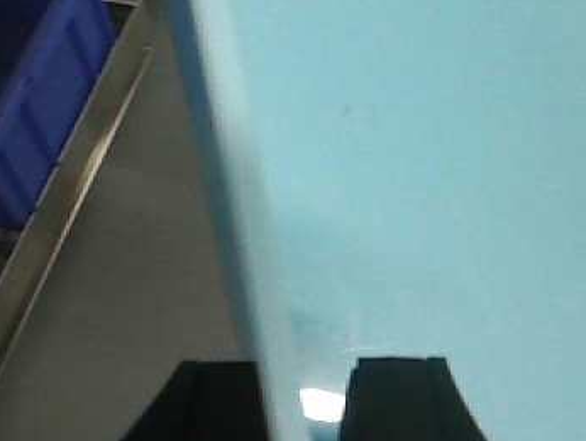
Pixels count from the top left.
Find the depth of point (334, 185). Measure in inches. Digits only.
7.9

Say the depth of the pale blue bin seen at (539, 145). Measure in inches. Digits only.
8.1

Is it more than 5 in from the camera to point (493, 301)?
Yes.

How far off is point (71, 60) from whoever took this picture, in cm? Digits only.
101.3

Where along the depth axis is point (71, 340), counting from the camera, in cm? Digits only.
103.9

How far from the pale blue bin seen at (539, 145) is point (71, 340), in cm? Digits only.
91.2

